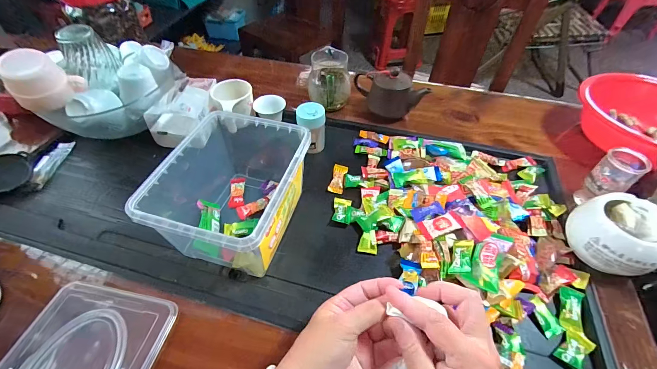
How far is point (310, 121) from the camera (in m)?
0.517
